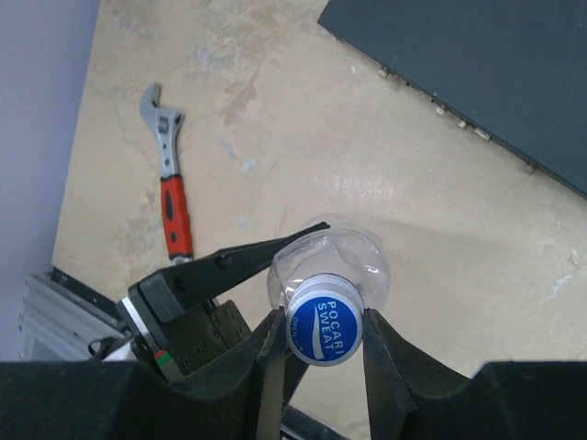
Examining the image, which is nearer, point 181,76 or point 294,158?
point 294,158

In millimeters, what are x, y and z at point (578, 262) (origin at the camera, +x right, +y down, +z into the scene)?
(243, 36, 315)

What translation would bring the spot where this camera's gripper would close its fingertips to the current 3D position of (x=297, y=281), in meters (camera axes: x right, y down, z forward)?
(-0.009, -0.009, 0.039)

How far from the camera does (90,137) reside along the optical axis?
622 mm

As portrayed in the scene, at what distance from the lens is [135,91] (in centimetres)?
57.4

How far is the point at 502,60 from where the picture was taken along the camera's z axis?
306mm

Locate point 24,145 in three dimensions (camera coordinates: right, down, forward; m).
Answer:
(-0.390, -0.109, 0.614)

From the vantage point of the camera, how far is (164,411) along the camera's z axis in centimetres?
4.1

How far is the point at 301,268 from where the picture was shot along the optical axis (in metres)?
0.190

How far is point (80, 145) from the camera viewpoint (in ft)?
2.081

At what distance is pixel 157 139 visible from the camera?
0.538 meters

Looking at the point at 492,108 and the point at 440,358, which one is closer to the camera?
the point at 492,108

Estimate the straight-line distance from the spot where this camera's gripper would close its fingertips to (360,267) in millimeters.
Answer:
52

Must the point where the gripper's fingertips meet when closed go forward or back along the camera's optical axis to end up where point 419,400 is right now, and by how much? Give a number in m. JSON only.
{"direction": "back", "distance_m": 0.091}

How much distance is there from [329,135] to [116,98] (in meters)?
0.345

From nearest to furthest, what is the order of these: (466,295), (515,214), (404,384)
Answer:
(404,384) → (515,214) → (466,295)

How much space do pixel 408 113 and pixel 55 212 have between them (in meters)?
0.589

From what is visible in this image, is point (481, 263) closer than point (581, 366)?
No

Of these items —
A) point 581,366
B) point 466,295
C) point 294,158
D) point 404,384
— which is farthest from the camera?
point 294,158

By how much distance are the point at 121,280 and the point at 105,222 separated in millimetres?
91

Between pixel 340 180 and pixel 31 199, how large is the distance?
1.657 feet

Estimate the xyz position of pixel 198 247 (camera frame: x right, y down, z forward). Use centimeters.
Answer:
(-12.0, 3.5, 52.1)

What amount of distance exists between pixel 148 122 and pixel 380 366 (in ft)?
1.729

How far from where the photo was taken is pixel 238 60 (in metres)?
0.488

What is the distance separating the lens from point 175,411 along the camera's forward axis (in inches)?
1.69

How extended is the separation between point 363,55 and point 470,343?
30.6cm

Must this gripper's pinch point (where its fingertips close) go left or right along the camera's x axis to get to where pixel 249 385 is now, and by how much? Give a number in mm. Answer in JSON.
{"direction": "left", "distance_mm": 20}
